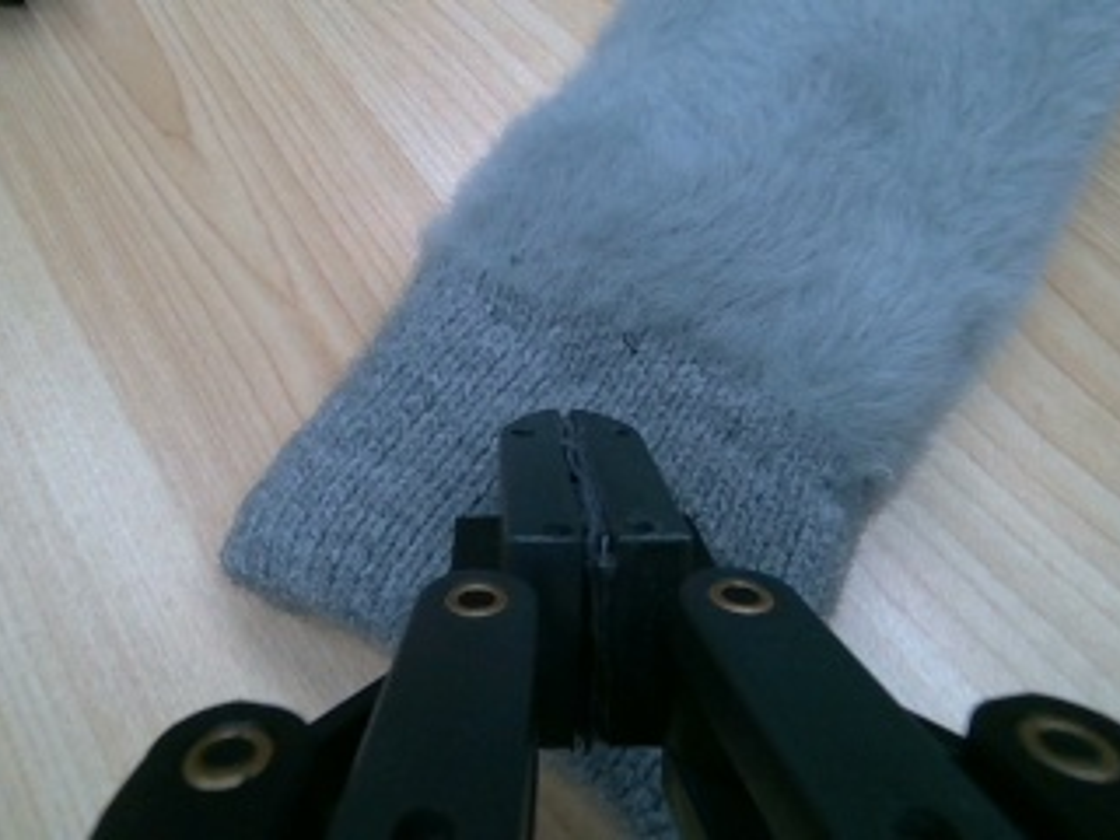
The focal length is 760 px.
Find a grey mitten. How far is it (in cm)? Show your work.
Pixel: (733, 250)
Endpoints: (494, 152), (925, 434)
Span in pixels = sqrt((925 - 494)**2 + (434 - 152)**2) = 515 px
Real span ~ 10.1 cm
Depth = focal length * real span / span in pixels = 760 * 10.1 / 515 = 14.9 cm
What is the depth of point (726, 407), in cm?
12.4
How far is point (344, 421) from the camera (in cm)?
12.4
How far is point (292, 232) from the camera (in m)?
0.161
